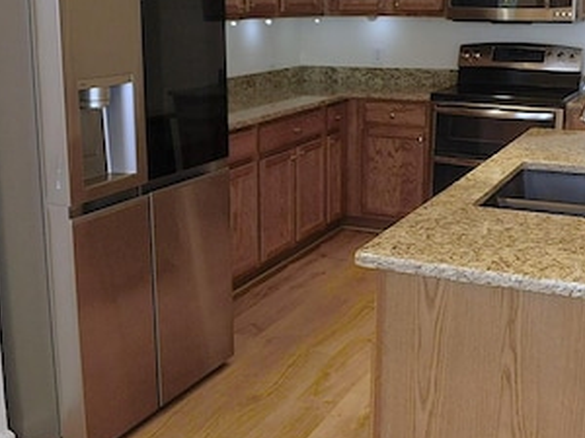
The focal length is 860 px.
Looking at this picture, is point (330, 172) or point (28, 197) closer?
point (28, 197)

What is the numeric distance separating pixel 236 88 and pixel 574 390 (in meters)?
3.46

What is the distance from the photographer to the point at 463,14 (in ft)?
16.2

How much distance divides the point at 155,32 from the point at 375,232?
289 centimetres

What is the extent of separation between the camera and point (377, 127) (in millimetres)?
5210

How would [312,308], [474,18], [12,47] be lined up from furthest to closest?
[474,18] > [312,308] > [12,47]

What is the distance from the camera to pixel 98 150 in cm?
267

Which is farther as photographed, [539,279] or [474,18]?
[474,18]

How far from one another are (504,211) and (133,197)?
1.20 m

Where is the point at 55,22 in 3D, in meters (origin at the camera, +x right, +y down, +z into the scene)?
(-0.67, -0.56, 2.39)

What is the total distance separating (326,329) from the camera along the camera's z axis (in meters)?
3.87

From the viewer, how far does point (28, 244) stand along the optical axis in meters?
2.65

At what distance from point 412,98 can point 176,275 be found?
8.12 feet

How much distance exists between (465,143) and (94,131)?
2.78 meters

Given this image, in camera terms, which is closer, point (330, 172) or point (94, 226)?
point (94, 226)

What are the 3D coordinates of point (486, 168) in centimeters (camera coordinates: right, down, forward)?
(61, -16, 271)

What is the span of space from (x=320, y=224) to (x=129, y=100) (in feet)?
8.37

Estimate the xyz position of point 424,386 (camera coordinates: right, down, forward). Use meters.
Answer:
(0.30, 0.38, 1.97)

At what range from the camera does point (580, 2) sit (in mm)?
4727

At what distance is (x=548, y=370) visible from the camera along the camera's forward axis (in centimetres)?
184

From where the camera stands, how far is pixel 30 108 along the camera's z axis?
2509 mm

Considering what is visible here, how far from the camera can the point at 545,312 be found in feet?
5.95

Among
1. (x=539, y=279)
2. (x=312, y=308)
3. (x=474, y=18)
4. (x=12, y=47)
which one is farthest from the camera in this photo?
(x=474, y=18)
